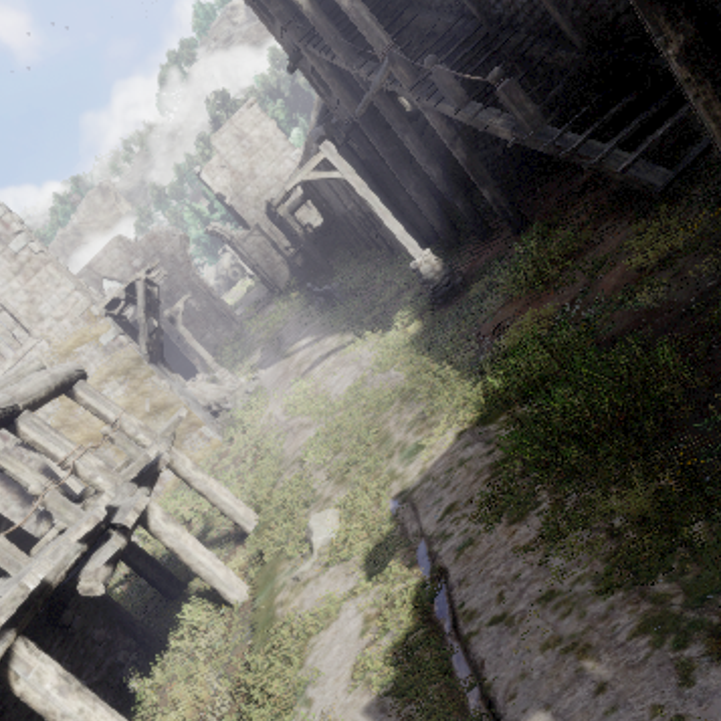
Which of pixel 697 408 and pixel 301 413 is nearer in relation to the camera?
pixel 697 408

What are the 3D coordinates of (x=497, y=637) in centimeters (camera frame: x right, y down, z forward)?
(102, 215, 511)

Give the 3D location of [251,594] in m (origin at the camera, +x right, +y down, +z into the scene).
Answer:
(-1.81, 3.81, 10.15)

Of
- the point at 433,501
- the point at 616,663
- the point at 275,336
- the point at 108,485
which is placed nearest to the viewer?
the point at 616,663

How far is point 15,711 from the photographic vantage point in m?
7.73

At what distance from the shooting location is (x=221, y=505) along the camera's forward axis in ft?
40.4

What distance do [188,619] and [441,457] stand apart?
5.30 metres

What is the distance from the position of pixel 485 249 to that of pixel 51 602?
1374 centimetres

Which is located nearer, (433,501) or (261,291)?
(433,501)

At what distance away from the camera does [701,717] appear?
3.51 meters

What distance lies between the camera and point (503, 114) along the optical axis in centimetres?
1358

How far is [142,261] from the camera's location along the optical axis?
43.7 metres

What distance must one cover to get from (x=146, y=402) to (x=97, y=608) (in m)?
11.4

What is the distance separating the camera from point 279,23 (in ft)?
64.2

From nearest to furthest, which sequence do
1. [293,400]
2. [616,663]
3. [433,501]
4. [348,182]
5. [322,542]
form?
[616,663], [433,501], [322,542], [348,182], [293,400]

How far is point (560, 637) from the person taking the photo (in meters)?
4.65

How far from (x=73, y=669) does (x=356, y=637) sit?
5277 mm

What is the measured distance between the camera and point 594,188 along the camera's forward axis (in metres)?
14.2

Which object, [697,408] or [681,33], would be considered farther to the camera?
[681,33]

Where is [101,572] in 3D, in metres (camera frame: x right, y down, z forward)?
(-3.23, 2.64, 7.54)

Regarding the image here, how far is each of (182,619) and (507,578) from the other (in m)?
8.03

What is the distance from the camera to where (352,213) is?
2986 cm

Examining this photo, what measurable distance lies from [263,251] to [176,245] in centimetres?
613
